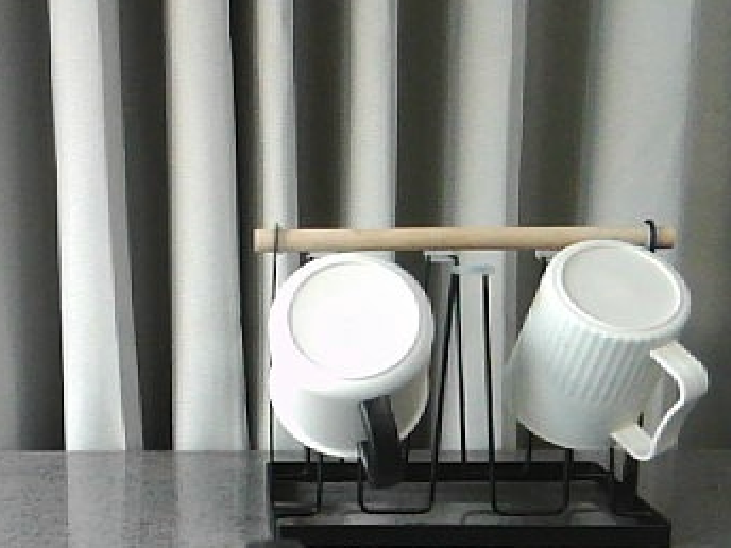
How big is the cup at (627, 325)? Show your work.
Actual size ≈ 11.4 cm
Endpoints: (576, 446), (656, 258)
Apparent size = √((656 - 576)² + (446 - 258)²) = 204 px
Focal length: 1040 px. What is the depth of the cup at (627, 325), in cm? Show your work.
Distance = focal length × actual size / apparent size = 1040 × 11.4 / 204 = 58.1 cm
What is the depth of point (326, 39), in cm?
76.8
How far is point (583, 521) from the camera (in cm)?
62.0
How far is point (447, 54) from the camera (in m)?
0.770
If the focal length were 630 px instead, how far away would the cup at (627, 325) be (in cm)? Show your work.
Distance = focal length × actual size / apparent size = 630 × 11.4 / 204 = 35.2 cm
